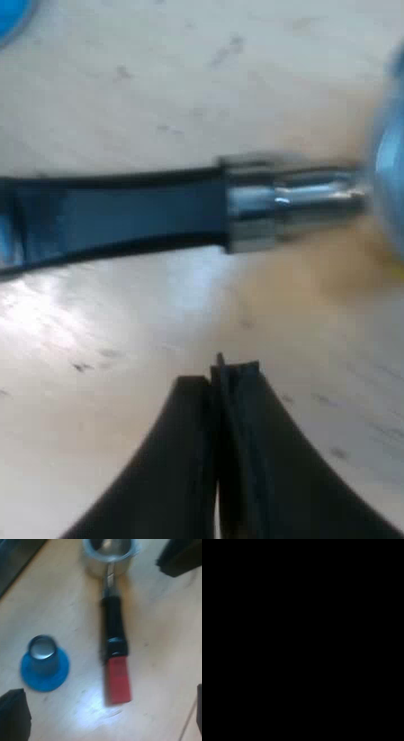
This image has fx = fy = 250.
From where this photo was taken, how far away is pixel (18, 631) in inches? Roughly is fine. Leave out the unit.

11

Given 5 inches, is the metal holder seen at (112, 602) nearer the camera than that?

No.

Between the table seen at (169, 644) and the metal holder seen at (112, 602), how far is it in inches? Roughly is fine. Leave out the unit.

3

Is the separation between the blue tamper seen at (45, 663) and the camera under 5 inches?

No.

